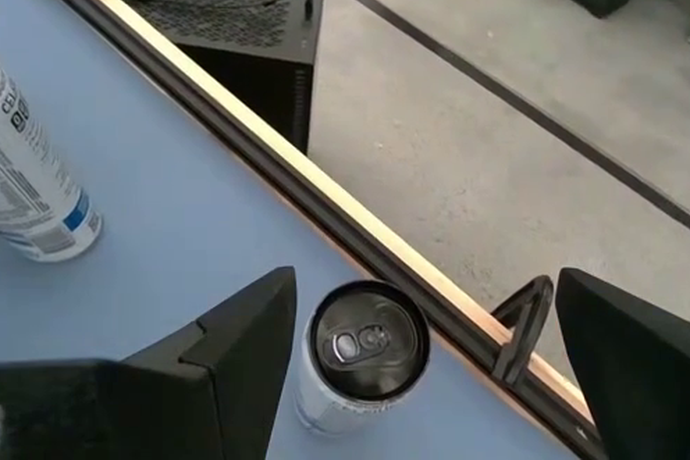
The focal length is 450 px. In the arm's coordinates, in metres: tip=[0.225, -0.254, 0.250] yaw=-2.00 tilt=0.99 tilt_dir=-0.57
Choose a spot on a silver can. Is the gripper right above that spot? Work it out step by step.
Silver can: pixel (365, 341)
Spot straight below the gripper: (370, 385)
Offset right in the image ≈ -0.003 m
Offset up in the image ≈ 0.018 m
Image right, in the arm's axes = (cos(yaw), sin(yaw)) = (cos(-2.00), sin(-2.00)) = (-0.416, -0.909)
Image up, in the arm's axes = (-sin(yaw), cos(yaw)) = (0.909, -0.416)
Move = offset right * image right + offset up * image up = -0.003 * (-0.416, -0.909) + 0.018 * (0.909, -0.416) = (0.018, -0.005) m
New position = tip + move = (0.225, -0.254) + (0.018, -0.005) = (0.243, -0.259) m
Length of the move = sqrt(0.018^2 + (-0.005)^2) = 0.019 m
Lined up (within 0.02 m)? 0.019 < 0.02, so yes
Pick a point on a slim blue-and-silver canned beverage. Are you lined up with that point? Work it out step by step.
Slim blue-and-silver canned beverage: pixel (3, 170)
Spot straight below the gripper: (370, 385)
Offset right in the image ≈ -0.199 m
Offset up in the image ≈ 0.109 m
Image right, in the arm's axes = (cos(yaw), sin(yaw)) = (cos(-2.00), sin(-2.00)) = (-0.416, -0.909)
Image up, in the arm's axes = (-sin(yaw), cos(yaw)) = (0.909, -0.416)
Move = offset right * image right + offset up * image up = -0.199 * (-0.416, -0.909) + 0.109 * (0.909, -0.416) = (0.182, 0.136) m
New position = tip + move = (0.225, -0.254) + (0.182, 0.136) = (0.407, -0.118) m
Length of the move = sqrt(0.182^2 + 0.136^2) = 0.227 m
Lined up (within 0.02 m)? 0.227 >= 0.02, so no
